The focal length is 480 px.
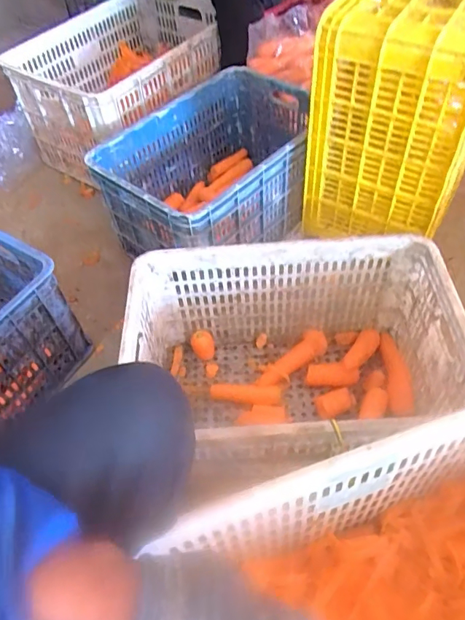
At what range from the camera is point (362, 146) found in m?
1.001

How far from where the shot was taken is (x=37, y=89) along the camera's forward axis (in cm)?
130.7

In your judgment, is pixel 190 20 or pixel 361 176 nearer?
pixel 361 176

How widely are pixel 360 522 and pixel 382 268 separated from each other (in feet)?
1.455

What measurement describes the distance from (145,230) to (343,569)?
0.779 meters

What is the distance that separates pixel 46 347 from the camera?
3.097 ft

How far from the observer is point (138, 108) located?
4.180 ft

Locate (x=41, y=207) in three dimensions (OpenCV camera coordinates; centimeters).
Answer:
(-57.9, -31.1, 144.9)

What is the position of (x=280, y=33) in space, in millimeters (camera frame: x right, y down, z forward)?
(134, -772, 1334)

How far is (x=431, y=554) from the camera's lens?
28.29 inches

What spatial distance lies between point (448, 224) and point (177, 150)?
0.743m

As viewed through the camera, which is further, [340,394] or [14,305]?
[340,394]

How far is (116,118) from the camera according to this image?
125.7 centimetres

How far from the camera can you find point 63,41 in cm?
147.1

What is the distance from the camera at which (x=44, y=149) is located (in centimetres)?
148.3

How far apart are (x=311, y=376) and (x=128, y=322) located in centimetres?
39.0

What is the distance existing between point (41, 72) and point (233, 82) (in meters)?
0.620

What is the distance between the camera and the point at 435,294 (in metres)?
0.813

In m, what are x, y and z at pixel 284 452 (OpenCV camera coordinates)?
(0.078, 0.213, 0.711)

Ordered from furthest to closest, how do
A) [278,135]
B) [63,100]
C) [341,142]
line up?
[278,135]
[63,100]
[341,142]

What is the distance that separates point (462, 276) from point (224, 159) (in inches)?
28.47

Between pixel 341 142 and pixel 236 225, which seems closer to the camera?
pixel 341 142

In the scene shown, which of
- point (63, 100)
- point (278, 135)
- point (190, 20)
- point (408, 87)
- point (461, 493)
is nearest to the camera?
point (461, 493)
